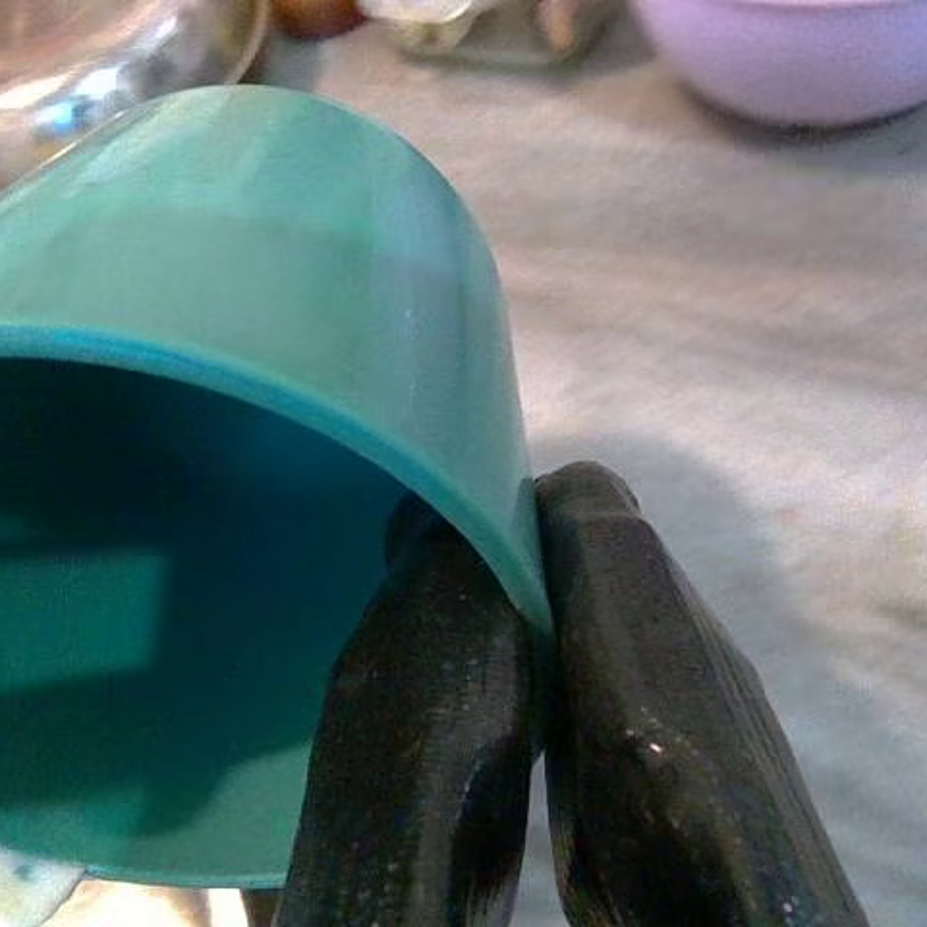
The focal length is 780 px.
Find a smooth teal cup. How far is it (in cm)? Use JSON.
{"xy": [37, 578], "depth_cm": 11.4}
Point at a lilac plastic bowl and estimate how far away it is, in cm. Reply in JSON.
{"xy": [788, 62], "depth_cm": 21.4}
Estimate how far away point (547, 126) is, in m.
0.289
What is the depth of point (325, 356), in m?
0.062
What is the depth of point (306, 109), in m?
0.106
